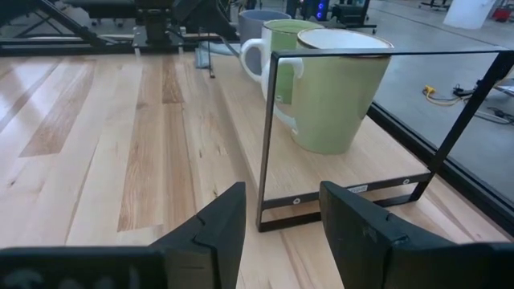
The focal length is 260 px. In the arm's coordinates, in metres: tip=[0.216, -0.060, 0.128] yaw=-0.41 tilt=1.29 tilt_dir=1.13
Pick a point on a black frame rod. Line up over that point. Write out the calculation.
Black frame rod: pixel (267, 137)
Where the gripper would land: below the picture
Error right in the picture ≈ 0.000 m
Error up in the picture ≈ 0.090 m
Picture right, in the arm's axes = (cos(yaw), sin(yaw)) = (cos(-0.41), sin(-0.41)) = (0.917, -0.399)
Picture up, in the arm's axes = (-sin(yaw), cos(yaw)) = (0.399, 0.917)
Move = error right × picture right + error up × picture up = 0.000 × (0.917, -0.399) + 0.090 × (0.399, 0.917) = (0.036, 0.083) m
New position = tip + move = (0.216, -0.060) + (0.036, 0.083) = (0.252, 0.023) m
Length of the move = √(0.036² + 0.083²) = 0.090 m
Lined up already (within 0.02 m)? 0.090 ≥ 0.02, so no
